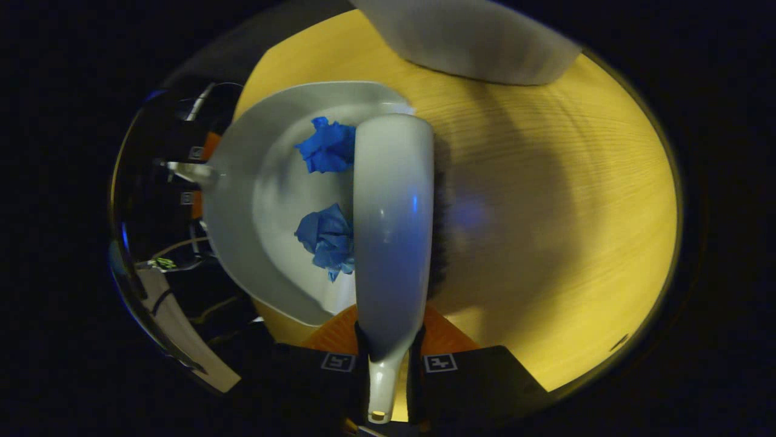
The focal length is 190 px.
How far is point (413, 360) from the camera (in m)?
0.068
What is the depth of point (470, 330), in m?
0.130
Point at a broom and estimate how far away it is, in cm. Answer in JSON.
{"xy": [392, 207], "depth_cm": 7.9}
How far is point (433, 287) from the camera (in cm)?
13.3
